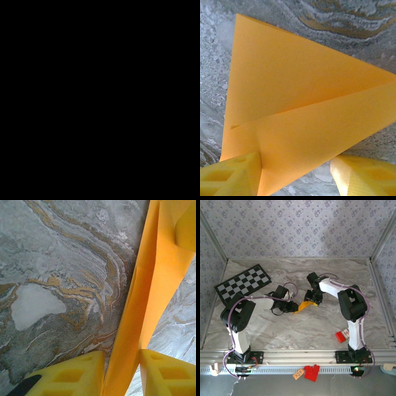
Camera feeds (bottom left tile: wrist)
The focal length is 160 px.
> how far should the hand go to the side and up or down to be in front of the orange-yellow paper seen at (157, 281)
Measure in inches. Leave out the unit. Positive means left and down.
-1.0, -1.4
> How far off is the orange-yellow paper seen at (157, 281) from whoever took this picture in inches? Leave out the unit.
4.3
